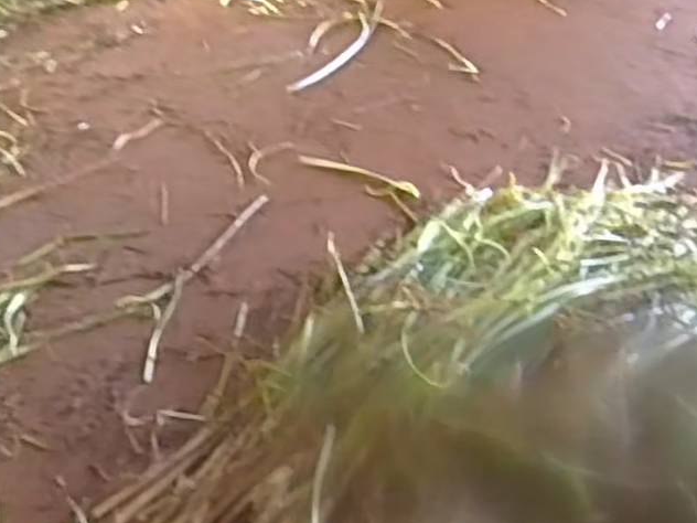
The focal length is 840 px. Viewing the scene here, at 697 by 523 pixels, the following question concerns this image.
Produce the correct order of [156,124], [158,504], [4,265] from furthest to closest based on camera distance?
[156,124]
[4,265]
[158,504]

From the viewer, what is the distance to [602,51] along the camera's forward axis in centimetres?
141.3

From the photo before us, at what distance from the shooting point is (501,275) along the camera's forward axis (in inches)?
34.20

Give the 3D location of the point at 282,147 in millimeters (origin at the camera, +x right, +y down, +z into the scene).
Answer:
(-98, -173, 1271)

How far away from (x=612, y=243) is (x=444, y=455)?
0.310 m

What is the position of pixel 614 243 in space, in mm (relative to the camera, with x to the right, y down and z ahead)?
(280, -19, 858)

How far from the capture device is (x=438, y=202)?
1123 millimetres

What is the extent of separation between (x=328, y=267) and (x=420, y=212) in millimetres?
164

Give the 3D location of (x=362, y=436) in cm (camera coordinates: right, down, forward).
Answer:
(1.3, 15.4, 74.5)

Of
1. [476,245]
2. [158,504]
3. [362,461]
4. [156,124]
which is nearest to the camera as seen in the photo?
[362,461]

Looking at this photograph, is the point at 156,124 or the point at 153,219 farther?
the point at 156,124

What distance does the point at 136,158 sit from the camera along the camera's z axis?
1.304 m

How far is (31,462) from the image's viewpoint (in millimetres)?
886

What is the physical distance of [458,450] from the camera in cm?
69.7

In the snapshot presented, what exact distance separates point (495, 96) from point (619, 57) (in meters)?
0.245

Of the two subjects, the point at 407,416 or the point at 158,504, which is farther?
the point at 158,504

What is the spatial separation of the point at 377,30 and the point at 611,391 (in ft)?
3.362

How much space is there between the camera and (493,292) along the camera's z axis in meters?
0.824

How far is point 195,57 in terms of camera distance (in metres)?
1.561

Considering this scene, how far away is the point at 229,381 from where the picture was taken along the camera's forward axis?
91.9cm

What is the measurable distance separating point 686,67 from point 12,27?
1300 mm

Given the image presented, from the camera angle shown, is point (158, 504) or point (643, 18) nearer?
point (158, 504)

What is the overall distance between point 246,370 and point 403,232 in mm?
283
